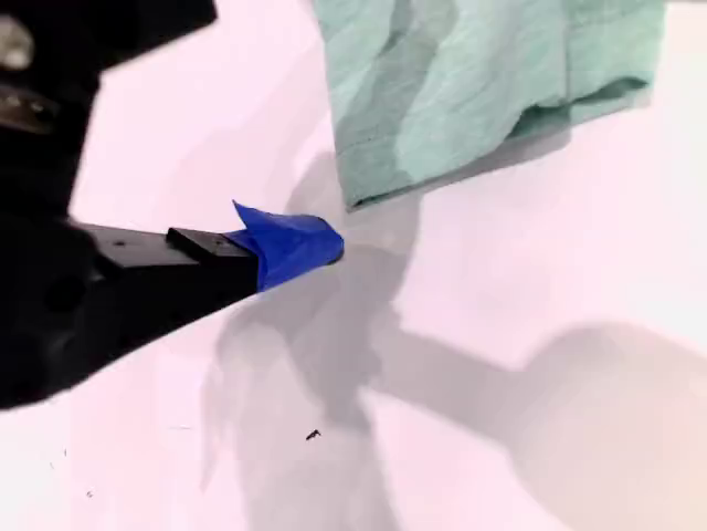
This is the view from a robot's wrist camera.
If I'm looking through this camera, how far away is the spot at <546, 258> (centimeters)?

Approx. 9.0 centimeters.

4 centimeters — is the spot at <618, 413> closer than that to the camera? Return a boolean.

False

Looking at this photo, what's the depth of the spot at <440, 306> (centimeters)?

Approx. 10.3 centimeters.

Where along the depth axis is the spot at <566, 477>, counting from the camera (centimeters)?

Approx. 8.6 centimeters.

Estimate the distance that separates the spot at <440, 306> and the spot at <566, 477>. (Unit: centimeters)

Approx. 4.0 centimeters.

